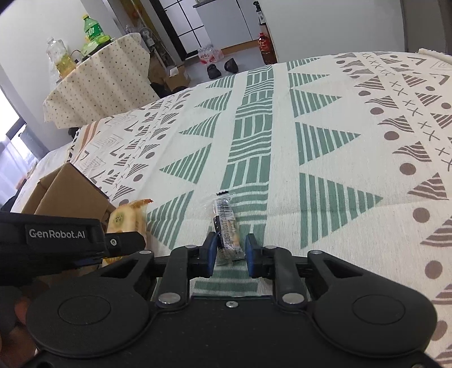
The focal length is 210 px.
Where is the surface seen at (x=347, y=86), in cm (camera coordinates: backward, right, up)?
(-24.5, 16.5, 14.1)

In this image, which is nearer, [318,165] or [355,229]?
[355,229]

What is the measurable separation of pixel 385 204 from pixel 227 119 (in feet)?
0.783

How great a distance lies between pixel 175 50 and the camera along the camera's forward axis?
2678mm

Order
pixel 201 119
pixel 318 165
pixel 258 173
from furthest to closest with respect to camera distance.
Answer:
pixel 201 119 > pixel 258 173 > pixel 318 165

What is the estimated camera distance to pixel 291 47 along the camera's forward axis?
1110 millimetres

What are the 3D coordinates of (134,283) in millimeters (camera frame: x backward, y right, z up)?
(-61, -33, -33)

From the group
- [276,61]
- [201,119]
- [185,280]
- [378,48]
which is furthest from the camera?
[276,61]

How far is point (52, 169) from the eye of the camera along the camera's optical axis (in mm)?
610

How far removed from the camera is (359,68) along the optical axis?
264mm

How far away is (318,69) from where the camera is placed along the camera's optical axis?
30.5 cm

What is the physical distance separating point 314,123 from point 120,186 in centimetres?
28.3

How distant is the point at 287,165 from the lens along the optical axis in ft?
0.650

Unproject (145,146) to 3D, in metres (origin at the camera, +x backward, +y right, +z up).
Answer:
(-0.345, -0.152, 0.070)

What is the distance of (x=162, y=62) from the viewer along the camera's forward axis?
255.7cm

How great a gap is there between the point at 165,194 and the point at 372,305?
227 millimetres

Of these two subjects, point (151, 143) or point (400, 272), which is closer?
point (400, 272)

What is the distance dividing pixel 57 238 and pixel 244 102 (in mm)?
309

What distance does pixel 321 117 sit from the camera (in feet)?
0.742

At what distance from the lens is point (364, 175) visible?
0.516 ft

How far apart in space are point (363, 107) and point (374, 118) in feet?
0.088

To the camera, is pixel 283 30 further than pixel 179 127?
Yes

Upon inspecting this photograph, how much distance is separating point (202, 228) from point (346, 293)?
0.148 meters
